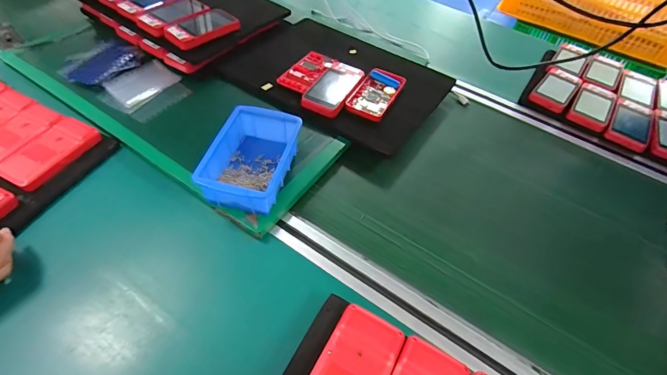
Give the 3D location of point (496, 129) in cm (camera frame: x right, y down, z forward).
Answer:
(28.8, -10.3, 63.0)

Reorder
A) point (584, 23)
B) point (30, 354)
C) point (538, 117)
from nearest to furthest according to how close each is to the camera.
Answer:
point (30, 354)
point (538, 117)
point (584, 23)

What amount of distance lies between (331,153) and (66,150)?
1.232ft

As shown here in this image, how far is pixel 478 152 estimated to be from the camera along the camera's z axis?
58.9cm

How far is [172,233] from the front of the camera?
52.3cm

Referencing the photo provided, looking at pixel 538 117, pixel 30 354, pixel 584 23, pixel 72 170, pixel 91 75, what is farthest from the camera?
pixel 584 23

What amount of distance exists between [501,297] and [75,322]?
21.25 inches

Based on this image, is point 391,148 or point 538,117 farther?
point 538,117

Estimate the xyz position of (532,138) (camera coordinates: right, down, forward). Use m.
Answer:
(0.344, -0.085, 0.614)

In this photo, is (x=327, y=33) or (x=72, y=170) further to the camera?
(x=327, y=33)

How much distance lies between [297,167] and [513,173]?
13.27 inches

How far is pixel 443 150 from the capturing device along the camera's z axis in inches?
23.04

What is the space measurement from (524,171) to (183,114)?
55.0cm

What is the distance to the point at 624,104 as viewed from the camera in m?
0.680

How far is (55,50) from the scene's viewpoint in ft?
2.072

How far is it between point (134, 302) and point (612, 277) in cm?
62.2

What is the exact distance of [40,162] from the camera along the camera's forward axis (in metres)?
0.482

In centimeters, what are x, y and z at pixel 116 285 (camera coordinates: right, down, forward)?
(-29.6, 13.3, 48.4)

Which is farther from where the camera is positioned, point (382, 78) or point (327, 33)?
point (327, 33)

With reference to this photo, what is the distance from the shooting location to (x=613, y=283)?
0.432 meters

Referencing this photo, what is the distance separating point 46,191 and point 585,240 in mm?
716

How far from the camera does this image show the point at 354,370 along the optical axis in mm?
318

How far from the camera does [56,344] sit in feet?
1.436
